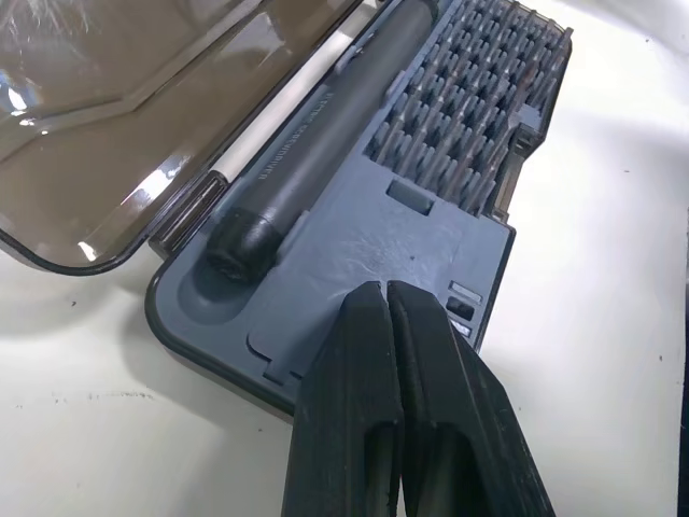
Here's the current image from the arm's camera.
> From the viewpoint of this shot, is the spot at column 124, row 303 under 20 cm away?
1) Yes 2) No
1
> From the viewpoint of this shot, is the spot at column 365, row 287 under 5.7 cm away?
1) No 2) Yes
1
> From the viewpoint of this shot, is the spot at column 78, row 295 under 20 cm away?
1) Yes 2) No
1
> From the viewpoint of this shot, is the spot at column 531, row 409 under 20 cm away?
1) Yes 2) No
1
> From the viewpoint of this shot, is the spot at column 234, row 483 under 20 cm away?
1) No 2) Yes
2
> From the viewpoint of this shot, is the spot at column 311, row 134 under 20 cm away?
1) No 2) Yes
2
